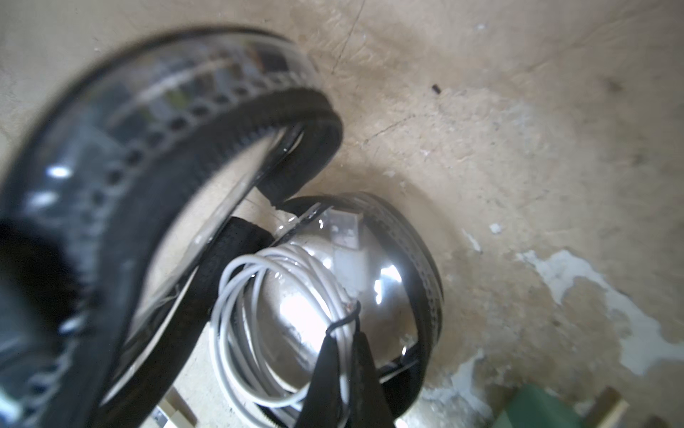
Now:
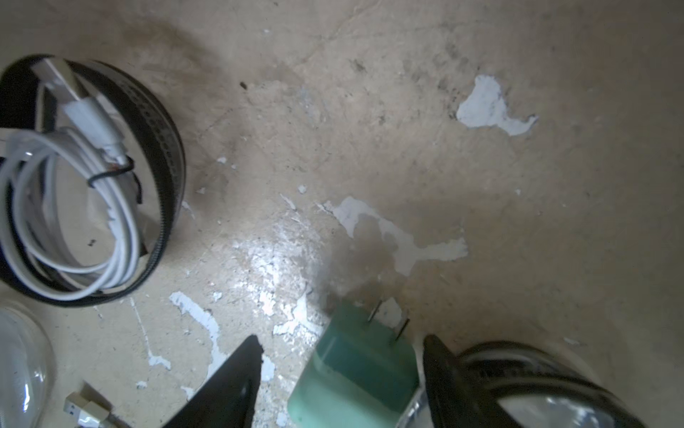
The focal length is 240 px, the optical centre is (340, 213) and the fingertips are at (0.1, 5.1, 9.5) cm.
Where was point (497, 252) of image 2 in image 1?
out of view
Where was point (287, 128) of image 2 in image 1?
[488, 150]
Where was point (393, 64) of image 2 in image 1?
[671, 88]
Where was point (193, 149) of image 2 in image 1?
[357, 155]
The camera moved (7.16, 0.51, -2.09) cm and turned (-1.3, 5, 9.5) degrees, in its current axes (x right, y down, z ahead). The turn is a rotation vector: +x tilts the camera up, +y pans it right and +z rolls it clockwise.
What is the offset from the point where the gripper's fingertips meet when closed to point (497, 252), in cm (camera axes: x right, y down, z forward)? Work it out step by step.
Match in image 1: out of view, so can't triangulate
Estimated depth ≈ 10.7 cm
Right of the camera = (x - centre x) · depth / focal length = (497 - 340) · 10.7 / 240 = 7.0 cm
Down from the camera = (y - centre y) · depth / focal length = (252 - 213) · 10.7 / 240 = 1.7 cm
Offset = (right, down, depth) - fingertips = (7.0, 1.7, 10.7) - (0.1, 5.1, 9.5) = (6.9, -3.4, 1.2) cm
Would closing now pinch that exact spot? no
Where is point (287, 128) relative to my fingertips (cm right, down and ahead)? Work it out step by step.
Match in image 1: (488, 150)
Lens distortion: small
Corrected for the turn = (488, 150) rotated by (1.3, -5, -9.5) degrees = (449, 126)
Disparity in x = 449 - 287 = 162 px
Pixels from centre = 449 - 340 = 109 px
Depth = (focal length · move right - pixels from centre · move ahead) / disparity = (240 · 7.16 - 109 · (-2.09)) / 162 = (1718.4 - (-227.81)) / 162 = 1946.21 / 162 = 12.0 cm
Right of the camera ≈ -2.6 cm
Down from the camera ≈ -3.9 cm
Offset = (right, down, depth) - fingertips = (-2.6, -3.9, 12.0) - (0.1, 5.1, 9.5) = (-2.7, -9.0, 2.5) cm
Would closing now pinch that exact spot? no
